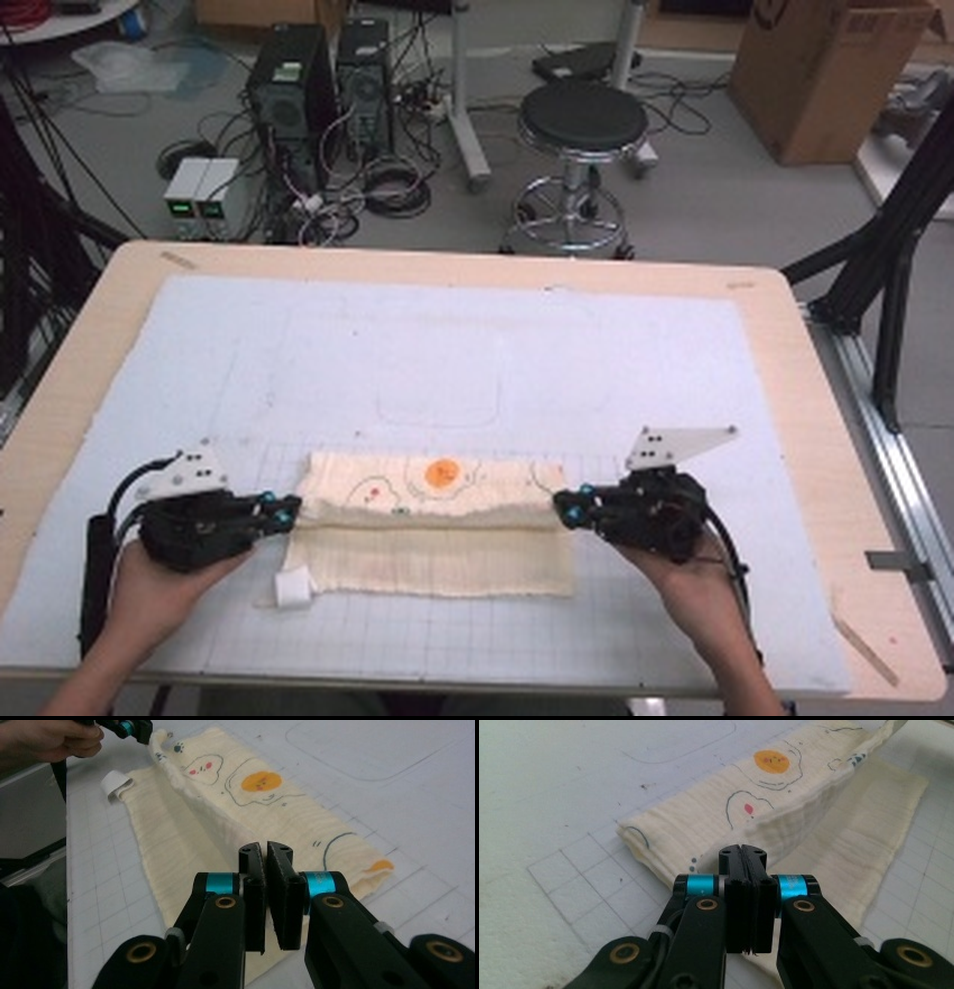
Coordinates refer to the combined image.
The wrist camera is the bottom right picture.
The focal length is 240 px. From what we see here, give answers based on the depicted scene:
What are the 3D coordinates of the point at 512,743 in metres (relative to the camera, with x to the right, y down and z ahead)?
(-0.176, -0.096, 0.208)

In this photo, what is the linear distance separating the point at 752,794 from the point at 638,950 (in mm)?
181

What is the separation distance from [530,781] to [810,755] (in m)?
0.269

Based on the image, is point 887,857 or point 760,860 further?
point 887,857

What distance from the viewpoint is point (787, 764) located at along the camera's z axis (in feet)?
0.833

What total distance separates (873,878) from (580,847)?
204 millimetres

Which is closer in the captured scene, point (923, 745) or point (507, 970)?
point (507, 970)

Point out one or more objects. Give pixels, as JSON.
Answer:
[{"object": "cloth", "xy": [791, 804]}]

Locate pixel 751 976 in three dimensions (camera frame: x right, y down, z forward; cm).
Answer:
(1.7, 6.2, 12.3)

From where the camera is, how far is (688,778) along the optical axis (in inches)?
8.41

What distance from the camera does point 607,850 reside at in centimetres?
15.6

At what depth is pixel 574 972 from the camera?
11.3 cm

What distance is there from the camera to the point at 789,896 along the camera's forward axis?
0.081 metres

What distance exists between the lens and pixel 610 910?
0.133m

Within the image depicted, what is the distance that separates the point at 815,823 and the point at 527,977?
204 mm

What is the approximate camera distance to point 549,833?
15.7cm

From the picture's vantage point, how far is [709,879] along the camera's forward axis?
0.284 feet

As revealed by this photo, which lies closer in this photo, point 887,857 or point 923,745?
point 887,857
